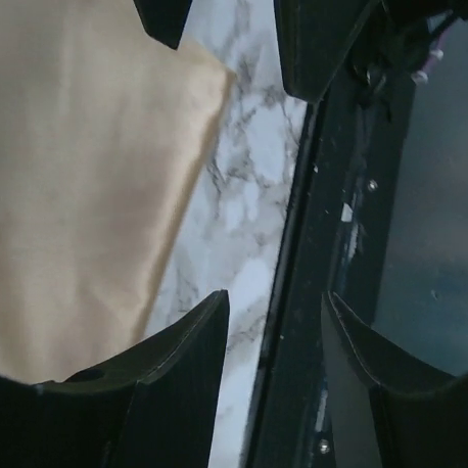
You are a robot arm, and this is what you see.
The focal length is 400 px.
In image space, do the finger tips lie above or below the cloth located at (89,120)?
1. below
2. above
1
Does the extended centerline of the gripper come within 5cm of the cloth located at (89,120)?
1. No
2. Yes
1
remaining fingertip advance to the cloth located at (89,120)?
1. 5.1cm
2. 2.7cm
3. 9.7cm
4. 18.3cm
3
